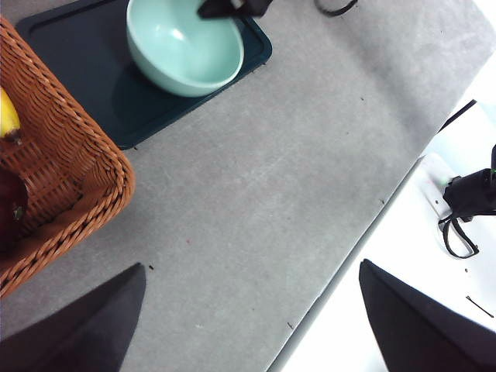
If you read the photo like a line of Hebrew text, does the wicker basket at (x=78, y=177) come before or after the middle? after
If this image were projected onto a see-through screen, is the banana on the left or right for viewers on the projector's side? left
